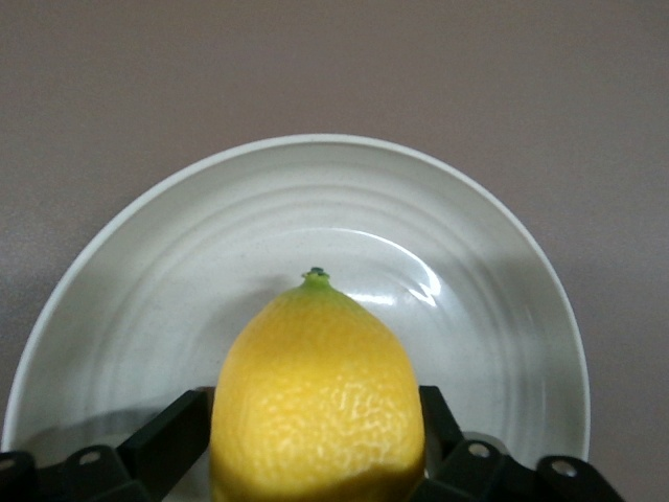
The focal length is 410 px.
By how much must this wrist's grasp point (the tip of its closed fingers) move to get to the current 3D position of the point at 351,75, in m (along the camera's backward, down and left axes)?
(-0.006, -0.138, -0.016)

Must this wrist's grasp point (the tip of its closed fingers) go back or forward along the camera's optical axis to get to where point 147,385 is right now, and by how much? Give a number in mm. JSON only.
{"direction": "back", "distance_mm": 30}

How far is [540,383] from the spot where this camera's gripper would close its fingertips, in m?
0.094

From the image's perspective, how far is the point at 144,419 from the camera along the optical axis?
135 millimetres

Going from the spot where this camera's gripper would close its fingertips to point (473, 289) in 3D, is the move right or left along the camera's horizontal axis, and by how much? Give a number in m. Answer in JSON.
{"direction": "right", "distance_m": 0.065}

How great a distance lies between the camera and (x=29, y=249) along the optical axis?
0.138 metres

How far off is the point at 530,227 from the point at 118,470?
0.181 meters

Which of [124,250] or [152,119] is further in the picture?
[152,119]

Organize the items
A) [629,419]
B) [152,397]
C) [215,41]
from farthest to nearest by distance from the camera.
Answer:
1. [629,419]
2. [215,41]
3. [152,397]

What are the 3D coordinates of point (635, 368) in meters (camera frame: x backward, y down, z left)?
(-0.197, 0.056, -0.146)

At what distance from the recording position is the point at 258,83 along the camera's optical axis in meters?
0.160

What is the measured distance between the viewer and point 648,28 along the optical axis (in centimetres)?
21.1

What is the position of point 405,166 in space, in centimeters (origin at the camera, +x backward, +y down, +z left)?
(-15.1, -3.3, -2.5)

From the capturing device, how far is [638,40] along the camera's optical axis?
0.687 ft

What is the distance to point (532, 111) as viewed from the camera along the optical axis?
19.1 cm

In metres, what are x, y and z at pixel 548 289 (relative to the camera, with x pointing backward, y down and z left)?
(-0.159, 0.013, -0.083)

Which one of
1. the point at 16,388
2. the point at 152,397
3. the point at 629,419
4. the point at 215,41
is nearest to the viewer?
the point at 16,388

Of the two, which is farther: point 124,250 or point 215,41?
point 215,41

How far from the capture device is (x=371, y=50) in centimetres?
17.3

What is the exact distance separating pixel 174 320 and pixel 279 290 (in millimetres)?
37

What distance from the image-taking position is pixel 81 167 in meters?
0.143

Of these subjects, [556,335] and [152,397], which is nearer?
[152,397]

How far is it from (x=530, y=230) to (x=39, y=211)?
0.199 m

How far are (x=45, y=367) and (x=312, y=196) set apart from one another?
9.8cm

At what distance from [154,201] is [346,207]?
66 mm

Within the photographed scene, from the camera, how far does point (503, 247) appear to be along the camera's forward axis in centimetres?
16.0
